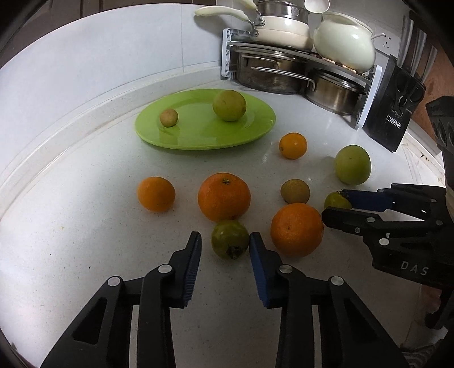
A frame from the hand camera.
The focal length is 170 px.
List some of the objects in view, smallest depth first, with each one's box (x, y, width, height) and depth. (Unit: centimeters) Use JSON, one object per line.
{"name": "small orange fruit", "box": [271, 203, 53, 53], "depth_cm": 10.7}
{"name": "small orange fruit", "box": [198, 173, 53, 49], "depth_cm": 12.6}
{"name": "small orange fruit", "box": [137, 177, 38, 35], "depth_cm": 13.6}
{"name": "small orange fruit", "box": [279, 132, 28, 27], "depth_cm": 18.8}
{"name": "green oval plate", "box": [135, 89, 141, 61], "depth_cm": 24.0}
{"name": "stainless steel pot", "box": [232, 47, 83, 47], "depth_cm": 30.4}
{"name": "stainless steel pot", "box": [305, 69, 59, 47], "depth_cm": 31.0}

